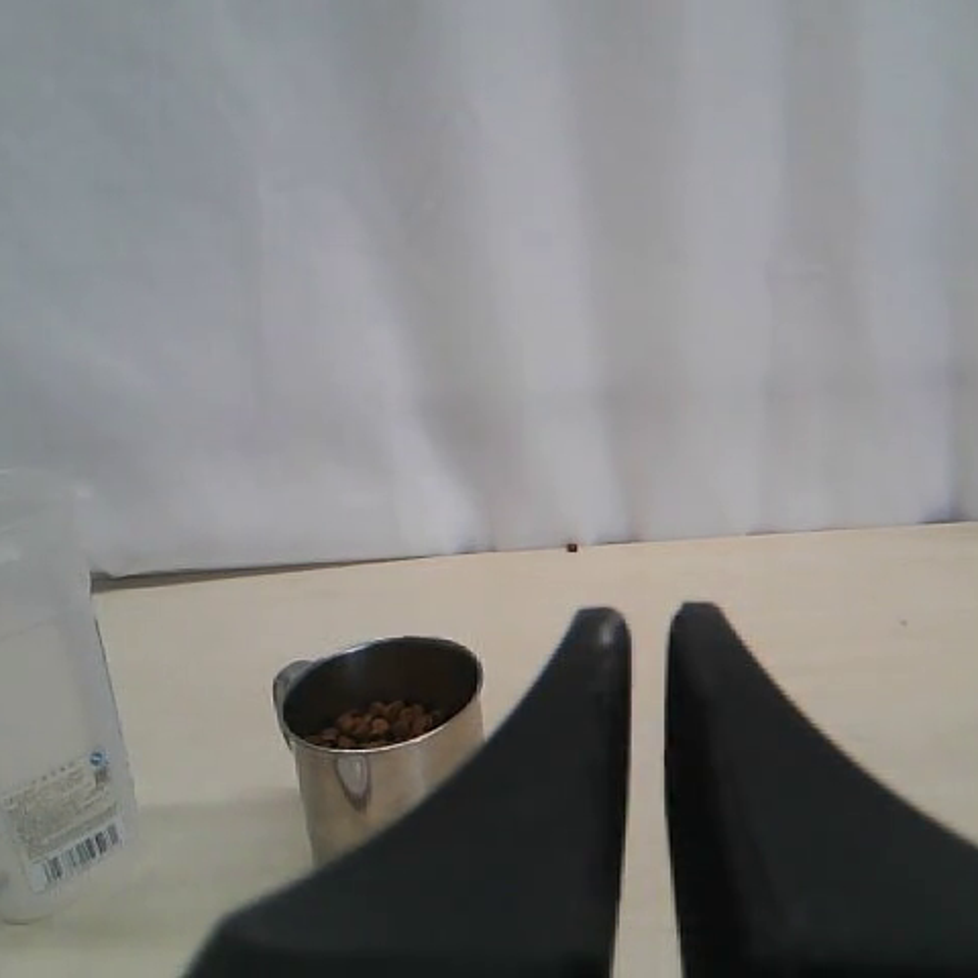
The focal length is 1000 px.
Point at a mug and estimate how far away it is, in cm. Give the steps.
Position in the image: (355, 793)
Endpoints: (296, 765), (479, 718)
Apparent span = sqrt((479 - 296)**2 + (765 - 718)**2) = 189 px
Real span ~ 7.3 cm
Depth = focal length * real span / apparent span = 1000 * 7.3 / 189 = 38.6 cm
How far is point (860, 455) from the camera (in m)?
0.729
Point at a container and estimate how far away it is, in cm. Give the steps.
Position in the image: (47, 773)
Endpoints: (49, 477), (49, 911)
Apparent span = 911 - 477 = 434 px
Real span ~ 17.8 cm
Depth = focal length * real span / apparent span = 1000 * 17.8 / 434 = 41.0 cm
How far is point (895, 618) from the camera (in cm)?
61.3
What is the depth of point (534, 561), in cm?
70.7
